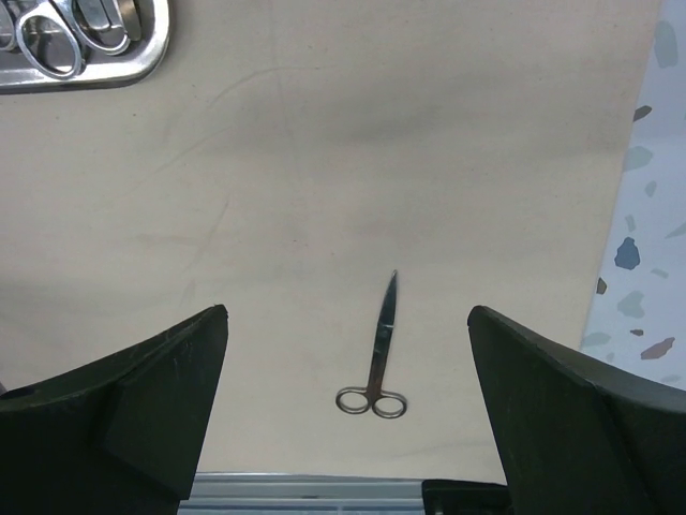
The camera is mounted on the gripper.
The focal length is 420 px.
Q1. What's the distance from my viewpoint to the tray? Answer in centimetres.
A1. 19

Q2. whats closer to the camera pixel (145, 268) or pixel (551, 54)
A2. pixel (551, 54)

